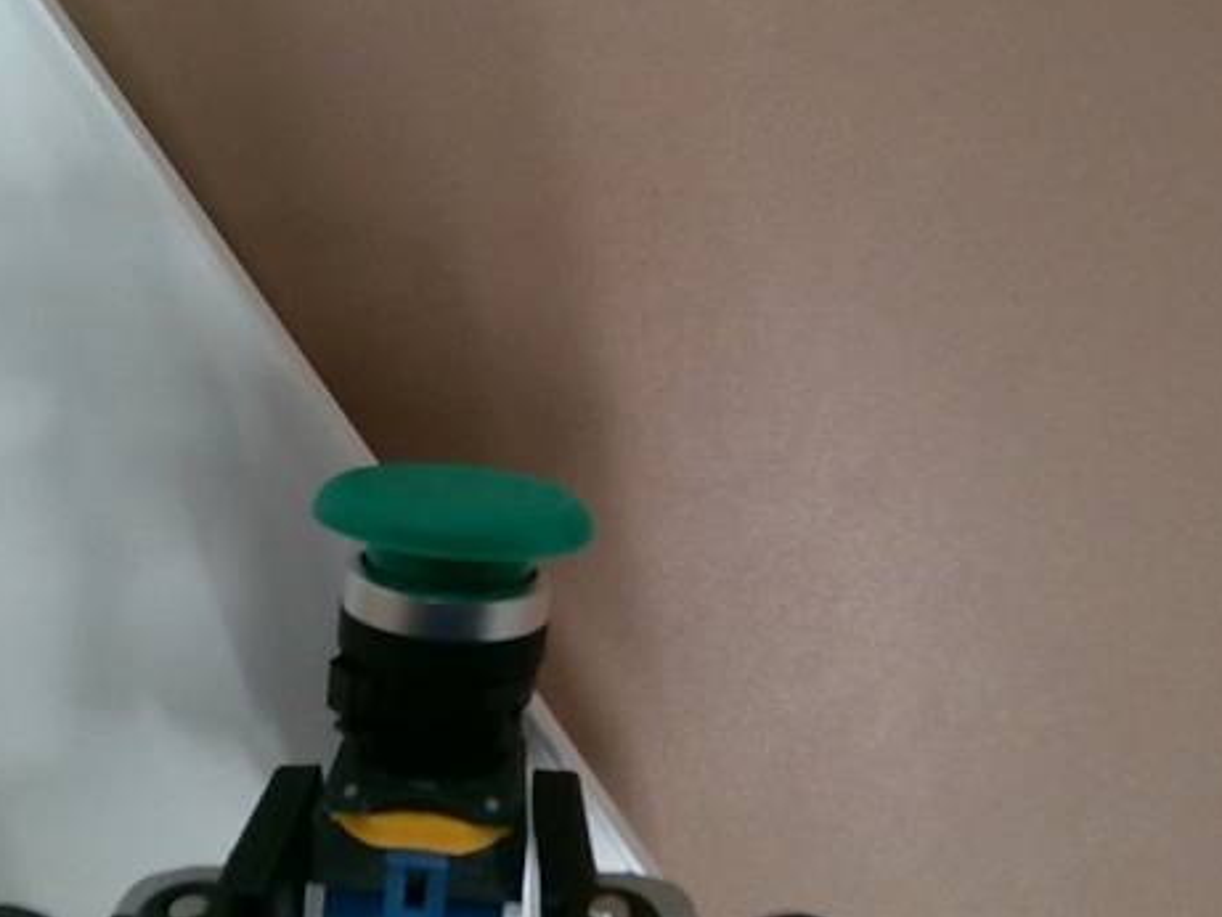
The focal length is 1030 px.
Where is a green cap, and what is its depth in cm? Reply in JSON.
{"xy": [444, 528], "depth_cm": 13.6}
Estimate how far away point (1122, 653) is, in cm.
23.3
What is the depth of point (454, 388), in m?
0.243
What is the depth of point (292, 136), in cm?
24.1
